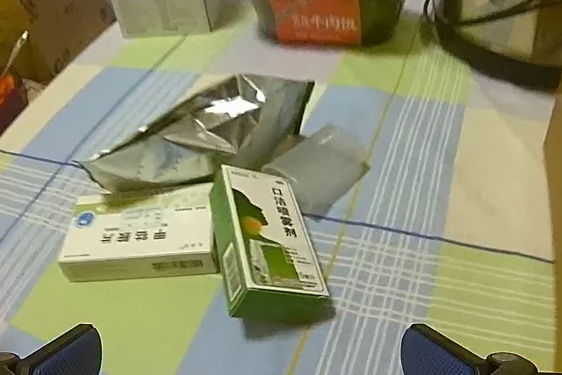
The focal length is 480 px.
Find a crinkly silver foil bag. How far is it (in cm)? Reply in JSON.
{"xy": [204, 139], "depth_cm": 35.4}
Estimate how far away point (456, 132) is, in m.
0.41
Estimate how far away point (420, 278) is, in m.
0.31
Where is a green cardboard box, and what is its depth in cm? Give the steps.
Position in the image: (271, 244)
Edges: (214, 255), (307, 231)
Size in pixels = sqrt((307 - 214)^2 + (255 - 231)^2) = 96 px
True size: about 6.5 cm
Distance from the camera = focal length * true size / size in pixels = 480 * 6.5 / 96 = 32.5 cm
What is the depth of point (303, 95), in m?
0.38
